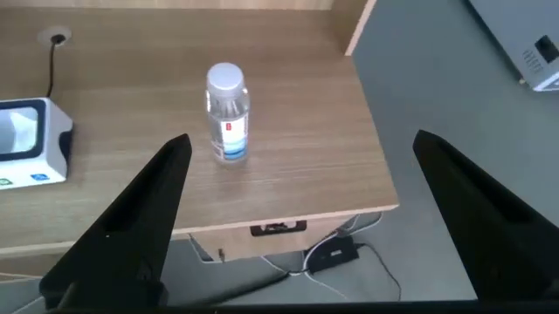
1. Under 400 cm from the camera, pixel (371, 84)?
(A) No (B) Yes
B
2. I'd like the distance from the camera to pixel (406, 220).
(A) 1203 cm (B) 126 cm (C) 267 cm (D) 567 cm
B
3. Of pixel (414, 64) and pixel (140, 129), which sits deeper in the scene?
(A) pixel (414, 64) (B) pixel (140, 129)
A
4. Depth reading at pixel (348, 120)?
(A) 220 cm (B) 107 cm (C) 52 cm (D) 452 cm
C
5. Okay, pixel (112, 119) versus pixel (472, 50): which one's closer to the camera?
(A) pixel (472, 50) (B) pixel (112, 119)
B
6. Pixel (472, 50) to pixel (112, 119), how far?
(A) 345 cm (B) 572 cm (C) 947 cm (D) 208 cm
D
